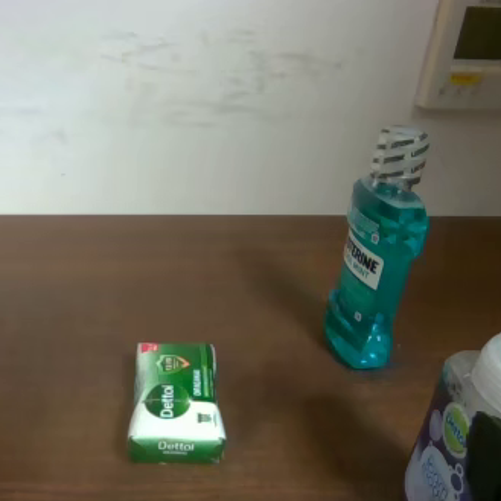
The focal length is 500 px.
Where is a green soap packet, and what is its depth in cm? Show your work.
Position in the image: (175, 401)
Edge pixels: (134, 402), (216, 402)
Size in pixels = 216 - 134 = 82 px
Actual size ≈ 5.0 cm
Depth = focal length × actual size / size in pixels = 500 × 5.0 / 82 = 30.5 cm
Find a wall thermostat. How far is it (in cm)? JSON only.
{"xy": [497, 52], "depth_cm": 56.1}
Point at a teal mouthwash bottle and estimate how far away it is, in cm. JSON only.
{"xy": [375, 258], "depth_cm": 34.7}
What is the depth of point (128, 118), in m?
0.570
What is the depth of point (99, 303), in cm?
44.8
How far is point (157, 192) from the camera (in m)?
0.618
